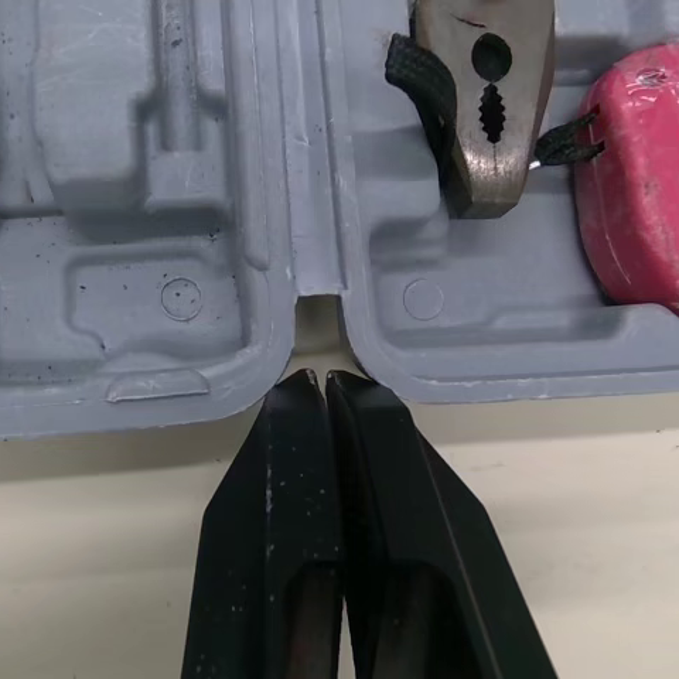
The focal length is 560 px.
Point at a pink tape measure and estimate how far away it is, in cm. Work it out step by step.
Location: (661, 184)
Opposite edges: (634, 53), (634, 303)
Size in the image = 303 - 53 = 250 px
Real size ≈ 4.8 cm
Distance from the camera = focal length × real size / size in the image = 560 × 4.8 / 250 = 10.8 cm
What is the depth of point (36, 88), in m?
0.09
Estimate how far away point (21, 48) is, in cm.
10.5
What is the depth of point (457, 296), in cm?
10.6
